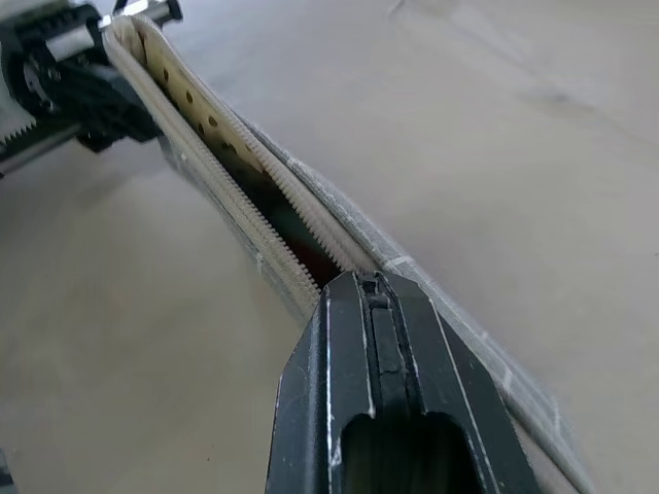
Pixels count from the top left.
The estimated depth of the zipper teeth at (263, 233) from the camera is 0.105m.
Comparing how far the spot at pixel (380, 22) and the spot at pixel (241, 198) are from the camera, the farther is the spot at pixel (380, 22).
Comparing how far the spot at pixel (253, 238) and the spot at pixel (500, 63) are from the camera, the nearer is the spot at pixel (253, 238).
